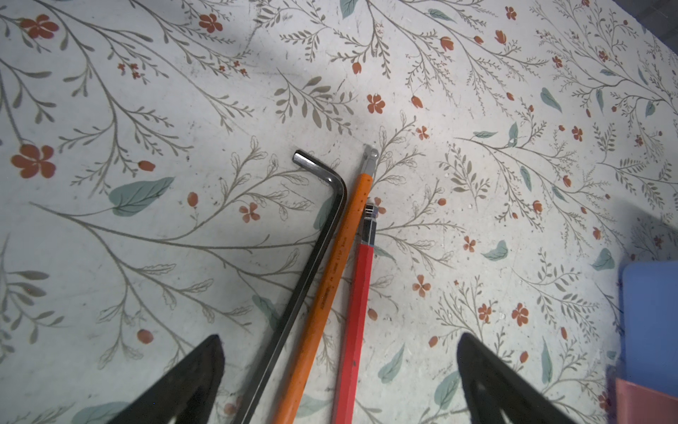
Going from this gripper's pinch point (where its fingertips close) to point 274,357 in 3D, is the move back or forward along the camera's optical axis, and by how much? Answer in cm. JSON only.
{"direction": "forward", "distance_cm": 4.3}

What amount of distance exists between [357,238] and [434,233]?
6.4cm

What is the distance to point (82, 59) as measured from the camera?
141mm

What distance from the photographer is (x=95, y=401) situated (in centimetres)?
11.6

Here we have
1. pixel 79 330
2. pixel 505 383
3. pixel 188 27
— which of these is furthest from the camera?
pixel 188 27

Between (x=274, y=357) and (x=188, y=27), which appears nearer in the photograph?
(x=274, y=357)

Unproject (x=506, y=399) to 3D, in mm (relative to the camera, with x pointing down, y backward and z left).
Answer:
(50, -68, -48)

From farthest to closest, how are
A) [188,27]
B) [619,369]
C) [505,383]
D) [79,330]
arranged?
[619,369]
[188,27]
[79,330]
[505,383]

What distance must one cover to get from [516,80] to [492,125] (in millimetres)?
67

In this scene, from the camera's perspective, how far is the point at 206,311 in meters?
0.135

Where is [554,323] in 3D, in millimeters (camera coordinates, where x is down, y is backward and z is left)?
(89, -201, -182)

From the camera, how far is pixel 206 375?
0.274 feet

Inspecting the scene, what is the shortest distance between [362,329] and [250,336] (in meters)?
0.067

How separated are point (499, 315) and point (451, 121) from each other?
15.5 cm

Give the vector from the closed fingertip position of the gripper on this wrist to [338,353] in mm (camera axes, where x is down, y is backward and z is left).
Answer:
(33, -57, 0)

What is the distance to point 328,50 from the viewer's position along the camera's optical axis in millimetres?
189

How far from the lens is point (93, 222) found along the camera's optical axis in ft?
0.421

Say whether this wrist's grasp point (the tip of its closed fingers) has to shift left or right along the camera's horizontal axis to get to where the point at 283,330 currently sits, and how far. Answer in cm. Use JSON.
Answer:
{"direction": "left", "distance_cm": 3.2}

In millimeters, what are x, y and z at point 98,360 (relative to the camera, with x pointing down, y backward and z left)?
(69, -119, 121)

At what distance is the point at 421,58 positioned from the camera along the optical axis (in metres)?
0.214

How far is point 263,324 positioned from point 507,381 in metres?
0.121

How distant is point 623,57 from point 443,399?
0.451 meters

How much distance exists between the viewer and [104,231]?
0.423 ft

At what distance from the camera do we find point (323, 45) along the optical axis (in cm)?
18.8

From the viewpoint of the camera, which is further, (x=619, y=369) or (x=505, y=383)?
(x=619, y=369)

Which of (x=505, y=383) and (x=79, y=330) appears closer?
(x=505, y=383)

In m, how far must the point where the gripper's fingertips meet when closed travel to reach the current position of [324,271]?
0.060
